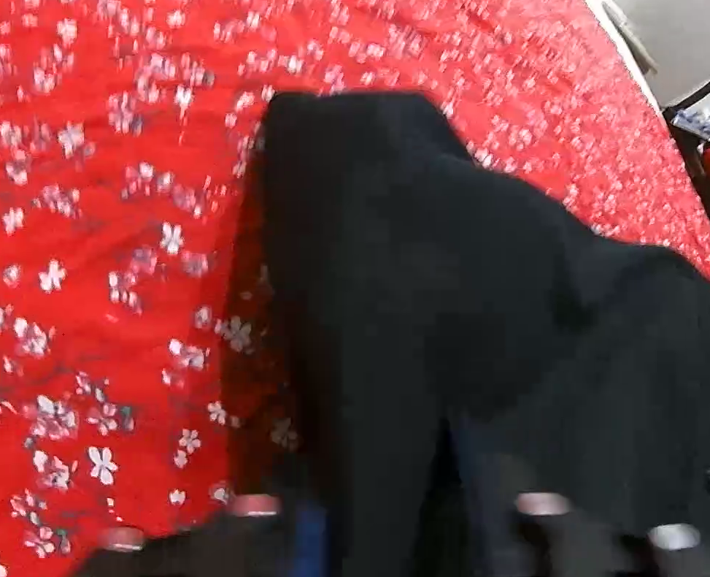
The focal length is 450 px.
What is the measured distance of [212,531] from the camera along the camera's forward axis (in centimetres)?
6.8

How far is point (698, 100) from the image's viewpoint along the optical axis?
131.2 cm

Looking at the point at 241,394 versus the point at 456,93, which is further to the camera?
the point at 456,93

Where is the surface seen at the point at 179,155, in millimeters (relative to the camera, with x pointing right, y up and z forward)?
(-69, 52, 161)

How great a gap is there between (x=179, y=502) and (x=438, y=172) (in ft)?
0.452

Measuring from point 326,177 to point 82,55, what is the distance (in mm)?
130

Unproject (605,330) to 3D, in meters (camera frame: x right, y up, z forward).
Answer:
(0.103, -0.017, 0.164)

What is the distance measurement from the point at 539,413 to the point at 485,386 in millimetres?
24

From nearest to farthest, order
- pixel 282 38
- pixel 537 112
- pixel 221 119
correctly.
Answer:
pixel 221 119 → pixel 282 38 → pixel 537 112

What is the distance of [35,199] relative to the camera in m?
0.123

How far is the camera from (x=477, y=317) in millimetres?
139

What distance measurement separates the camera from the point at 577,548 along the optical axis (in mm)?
57

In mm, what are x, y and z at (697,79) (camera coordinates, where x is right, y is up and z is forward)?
(1741, 1142, 1640)

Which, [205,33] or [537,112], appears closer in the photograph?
[205,33]

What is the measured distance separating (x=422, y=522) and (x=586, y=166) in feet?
1.270

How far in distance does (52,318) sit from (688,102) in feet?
6.663

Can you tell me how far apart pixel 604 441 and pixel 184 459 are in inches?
5.85

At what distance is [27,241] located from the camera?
11.8cm

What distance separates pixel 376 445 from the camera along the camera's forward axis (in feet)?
0.368

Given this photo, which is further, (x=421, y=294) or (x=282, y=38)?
(x=282, y=38)

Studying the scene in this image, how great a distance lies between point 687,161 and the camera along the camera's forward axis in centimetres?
125.7

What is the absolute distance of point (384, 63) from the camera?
0.861 feet

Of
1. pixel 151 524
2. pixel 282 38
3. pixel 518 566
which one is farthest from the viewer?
pixel 282 38
